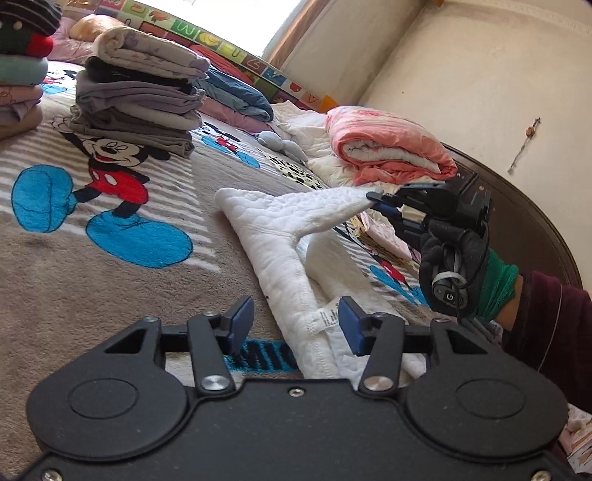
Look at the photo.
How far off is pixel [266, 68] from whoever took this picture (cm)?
155.2 cm
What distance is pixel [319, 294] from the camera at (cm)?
32.3 cm
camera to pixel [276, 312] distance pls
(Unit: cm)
25.1 cm
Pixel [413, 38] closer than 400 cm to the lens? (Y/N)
Y
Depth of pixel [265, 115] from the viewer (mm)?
1317 mm
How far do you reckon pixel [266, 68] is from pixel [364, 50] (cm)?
83.8 cm
